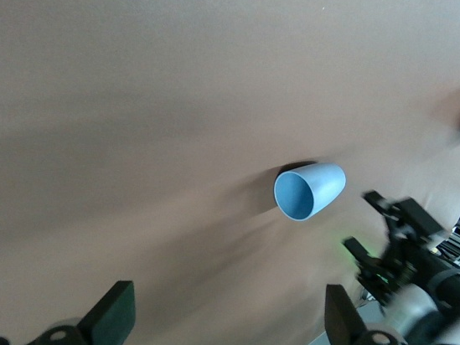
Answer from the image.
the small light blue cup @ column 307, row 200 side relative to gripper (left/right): Right.
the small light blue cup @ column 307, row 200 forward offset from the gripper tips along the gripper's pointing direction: 35.5 cm.
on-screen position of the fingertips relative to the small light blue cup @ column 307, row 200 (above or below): Below.
